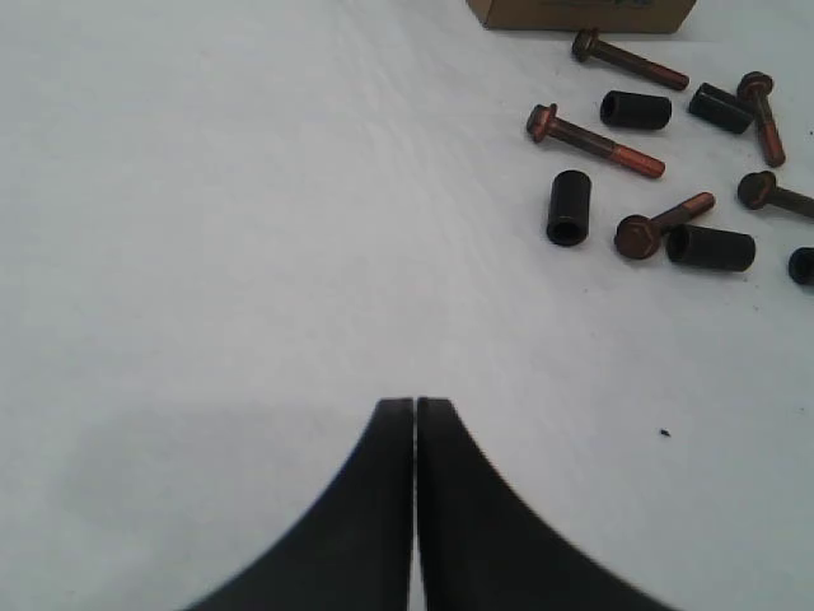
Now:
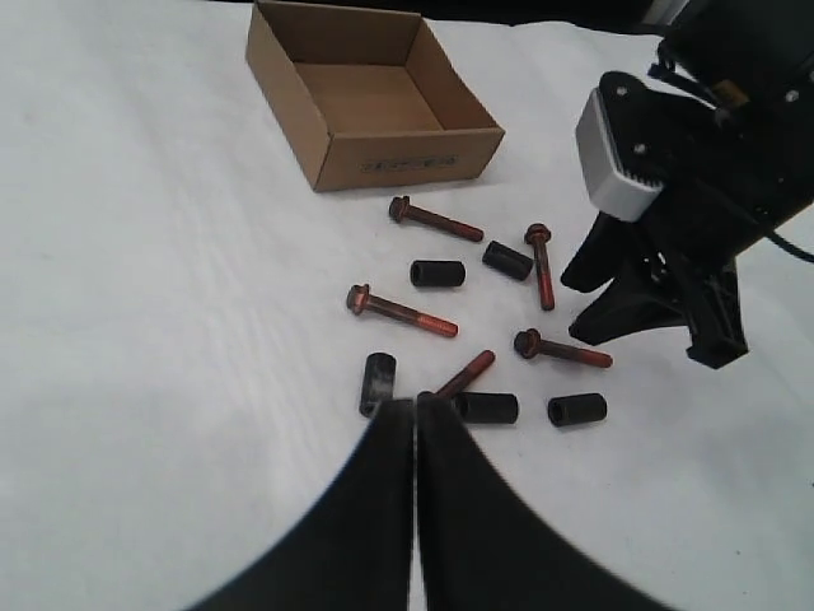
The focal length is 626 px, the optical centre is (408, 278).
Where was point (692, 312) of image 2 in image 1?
moved
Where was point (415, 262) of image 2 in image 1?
[610, 94]
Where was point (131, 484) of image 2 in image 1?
[287, 266]
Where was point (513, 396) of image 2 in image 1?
[749, 237]
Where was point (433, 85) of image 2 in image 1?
out of view
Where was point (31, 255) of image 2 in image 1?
[188, 51]
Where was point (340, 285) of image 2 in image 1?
[516, 115]
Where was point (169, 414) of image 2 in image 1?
[329, 208]
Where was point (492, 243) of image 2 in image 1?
[704, 85]
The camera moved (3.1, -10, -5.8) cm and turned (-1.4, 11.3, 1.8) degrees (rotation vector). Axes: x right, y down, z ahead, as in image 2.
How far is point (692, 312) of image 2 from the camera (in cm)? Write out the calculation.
Same point in image 1: it moved, so can't triangulate
Depth ≈ 29.5 cm
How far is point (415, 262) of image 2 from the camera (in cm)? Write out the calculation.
Same point in image 1: (610, 94)
Lens distortion: small
With the camera's turn undone = (610, 94) rotated by (1.4, -11.3, -1.8) degrees = (475, 81)
Shift in y = 81 - 262 = -181 px
Pixels from centre = 81 - 278 = -197 px
Depth = (focal length × move down - pixels from centre × move ahead) / shift = (626 × (-10) - (-197) × (-5.8)) / (-181) = (-6260 - 1142.6) / (-181) = -7402.6 / (-181) = 40.9 cm
